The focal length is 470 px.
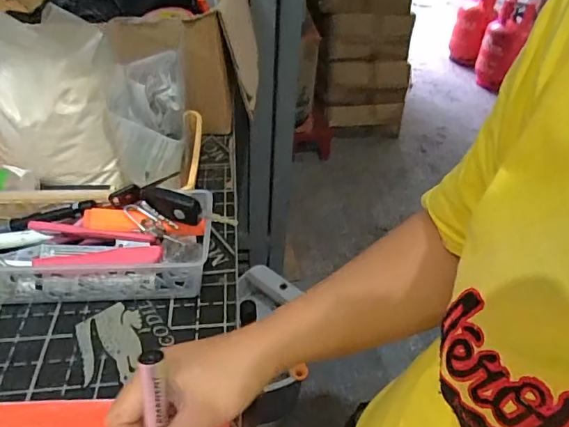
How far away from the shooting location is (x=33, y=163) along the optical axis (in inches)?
22.63

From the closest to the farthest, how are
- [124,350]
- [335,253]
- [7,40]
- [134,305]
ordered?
1. [124,350]
2. [134,305]
3. [7,40]
4. [335,253]

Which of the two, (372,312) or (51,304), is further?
(51,304)

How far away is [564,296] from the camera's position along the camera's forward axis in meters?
0.179

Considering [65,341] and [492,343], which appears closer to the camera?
[492,343]

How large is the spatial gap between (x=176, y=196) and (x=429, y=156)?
2248mm

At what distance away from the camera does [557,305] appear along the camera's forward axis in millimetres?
180

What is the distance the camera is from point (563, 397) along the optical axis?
176 mm

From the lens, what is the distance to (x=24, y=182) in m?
0.547

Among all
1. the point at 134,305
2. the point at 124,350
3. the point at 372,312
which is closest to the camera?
the point at 372,312

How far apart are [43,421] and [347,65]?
2193 millimetres

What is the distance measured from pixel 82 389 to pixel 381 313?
26.4 centimetres

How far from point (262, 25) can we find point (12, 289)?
784mm

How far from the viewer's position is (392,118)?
2.538 m

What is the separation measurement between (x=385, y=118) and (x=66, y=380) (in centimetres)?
233.1

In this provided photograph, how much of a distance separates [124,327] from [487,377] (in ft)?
1.155

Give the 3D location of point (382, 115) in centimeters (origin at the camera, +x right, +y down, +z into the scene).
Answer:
(53.2, -52.6, 251.3)

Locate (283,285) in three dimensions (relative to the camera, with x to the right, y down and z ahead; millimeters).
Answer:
(0, 200, 1293)

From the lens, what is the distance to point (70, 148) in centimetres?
57.5

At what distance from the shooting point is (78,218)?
1.671 feet

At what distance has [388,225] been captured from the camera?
2042 millimetres

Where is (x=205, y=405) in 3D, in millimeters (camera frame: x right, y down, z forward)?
(-51, 126, 306)

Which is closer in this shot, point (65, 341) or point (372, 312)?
point (372, 312)
